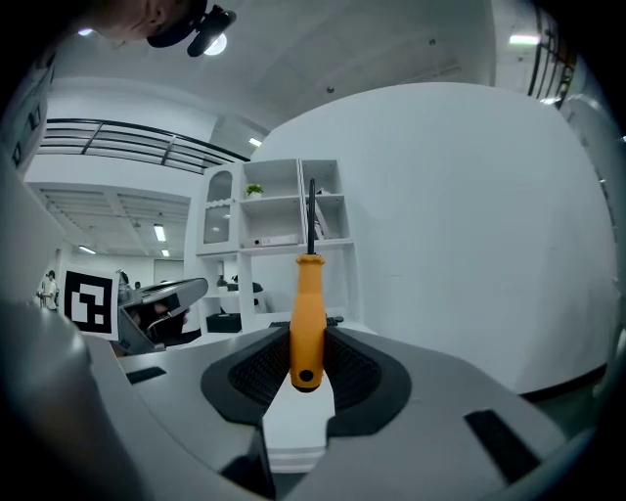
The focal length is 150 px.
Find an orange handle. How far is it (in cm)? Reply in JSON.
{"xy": [307, 328], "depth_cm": 9.8}
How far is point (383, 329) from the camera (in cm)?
93.2
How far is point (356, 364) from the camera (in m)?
0.068
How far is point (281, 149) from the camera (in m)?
2.039
